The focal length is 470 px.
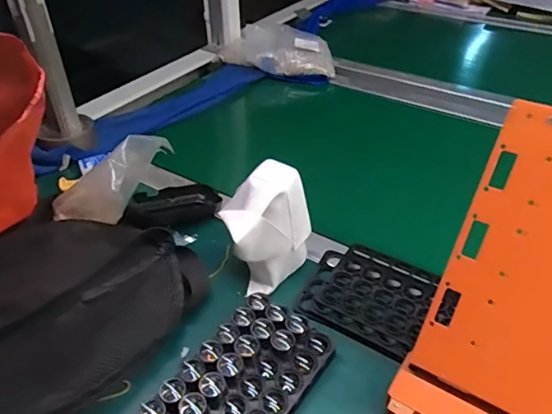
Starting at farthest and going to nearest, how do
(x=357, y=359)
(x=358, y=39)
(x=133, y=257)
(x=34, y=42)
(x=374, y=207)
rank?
(x=358, y=39) → (x=374, y=207) → (x=34, y=42) → (x=133, y=257) → (x=357, y=359)

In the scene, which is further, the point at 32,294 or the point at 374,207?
the point at 374,207

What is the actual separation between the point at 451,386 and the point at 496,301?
80mm

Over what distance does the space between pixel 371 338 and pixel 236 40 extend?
2.564 ft

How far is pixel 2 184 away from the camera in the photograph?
0.450 m

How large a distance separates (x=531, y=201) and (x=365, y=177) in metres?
0.778

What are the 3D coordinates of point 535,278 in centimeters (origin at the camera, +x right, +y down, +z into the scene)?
(20.2, 5.6, 36.7)

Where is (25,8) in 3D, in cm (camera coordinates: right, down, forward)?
(-33.1, -26.2, 62.6)

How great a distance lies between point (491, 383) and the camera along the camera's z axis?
37.5 cm

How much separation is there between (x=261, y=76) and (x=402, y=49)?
0.823 m

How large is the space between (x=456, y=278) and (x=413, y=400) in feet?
0.348

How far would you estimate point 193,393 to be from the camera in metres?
0.396

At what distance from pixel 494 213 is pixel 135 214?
418 millimetres

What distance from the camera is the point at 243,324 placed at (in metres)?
0.450

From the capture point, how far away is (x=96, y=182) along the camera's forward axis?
56.9cm

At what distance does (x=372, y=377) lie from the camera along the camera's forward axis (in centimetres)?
43.5

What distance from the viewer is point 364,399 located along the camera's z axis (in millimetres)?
422

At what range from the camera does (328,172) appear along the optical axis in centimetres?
112.7

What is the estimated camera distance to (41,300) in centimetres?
47.0

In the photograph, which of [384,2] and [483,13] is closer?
[483,13]

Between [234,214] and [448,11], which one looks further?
[448,11]

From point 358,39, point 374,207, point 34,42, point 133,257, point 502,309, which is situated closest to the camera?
point 502,309

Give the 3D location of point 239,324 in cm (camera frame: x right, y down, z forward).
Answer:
(-3.5, 11.1, 44.9)
